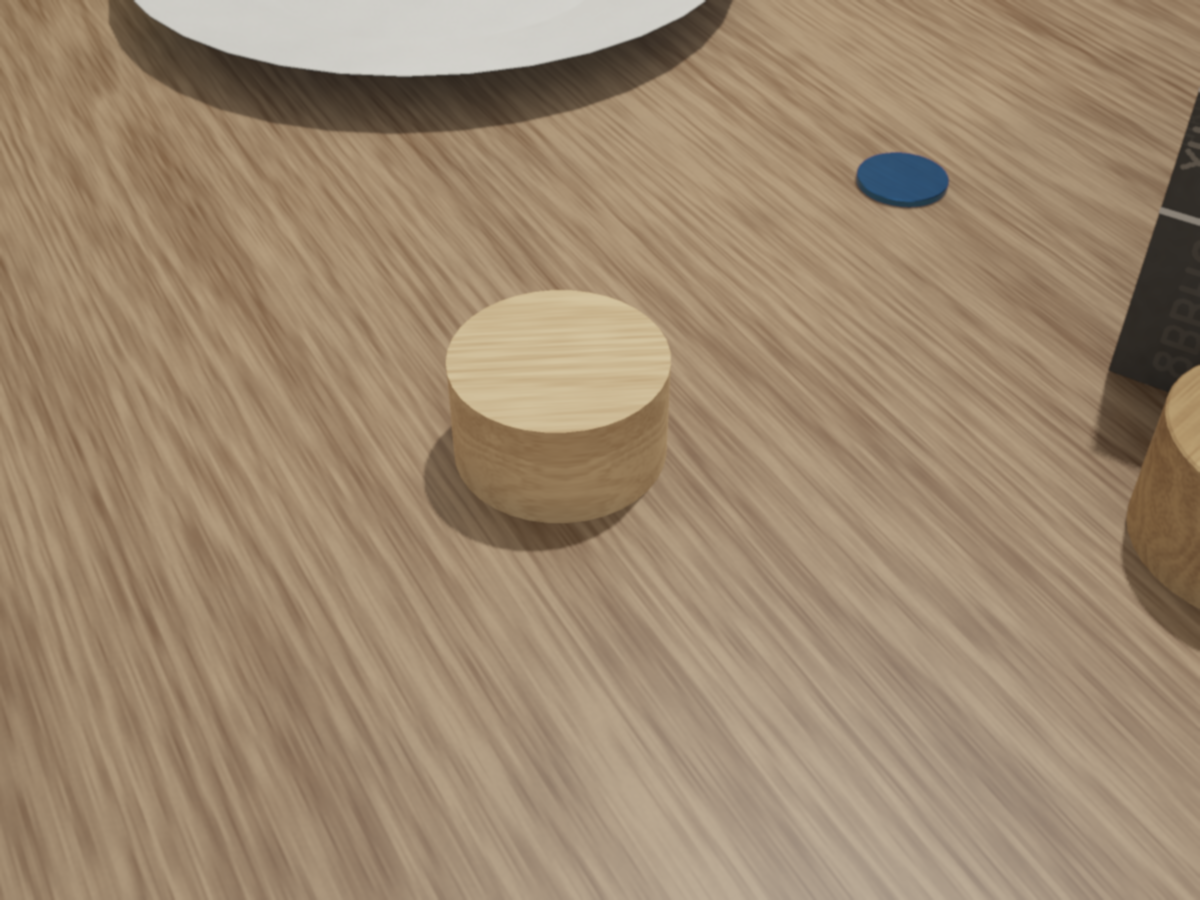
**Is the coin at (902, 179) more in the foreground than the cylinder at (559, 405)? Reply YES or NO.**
NO.

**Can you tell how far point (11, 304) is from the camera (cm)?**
The picture puts point (11, 304) at a depth of 28.6 centimeters.

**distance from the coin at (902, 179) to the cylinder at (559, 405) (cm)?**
Taking depth into account, the coin at (902, 179) and the cylinder at (559, 405) are 12.8 centimeters apart.

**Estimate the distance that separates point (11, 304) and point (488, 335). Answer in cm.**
The distance of point (11, 304) from point (488, 335) is about 11.0 centimeters.

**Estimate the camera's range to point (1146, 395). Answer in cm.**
Point (1146, 395) sits 26.6 centimeters from the camera.

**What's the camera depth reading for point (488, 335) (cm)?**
The camera depth at point (488, 335) is 24.5 centimeters.

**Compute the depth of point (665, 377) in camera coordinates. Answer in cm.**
The distance between the lens and point (665, 377) is 23.6 centimeters.

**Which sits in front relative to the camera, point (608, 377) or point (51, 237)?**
Point (608, 377) and point (51, 237) differ in depth, and the closer of them is point (608, 377).

